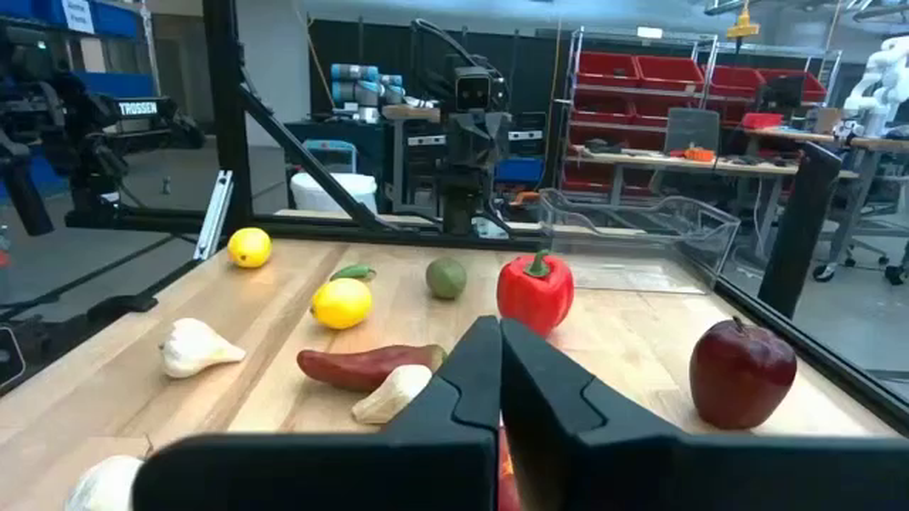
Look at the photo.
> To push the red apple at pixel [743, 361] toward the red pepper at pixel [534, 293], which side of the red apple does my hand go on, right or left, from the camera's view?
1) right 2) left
1
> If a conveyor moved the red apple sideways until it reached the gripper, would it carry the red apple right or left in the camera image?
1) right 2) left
2
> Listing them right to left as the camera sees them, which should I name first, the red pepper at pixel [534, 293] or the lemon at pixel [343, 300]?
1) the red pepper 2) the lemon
1
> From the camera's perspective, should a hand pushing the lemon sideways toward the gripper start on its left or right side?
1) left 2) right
1
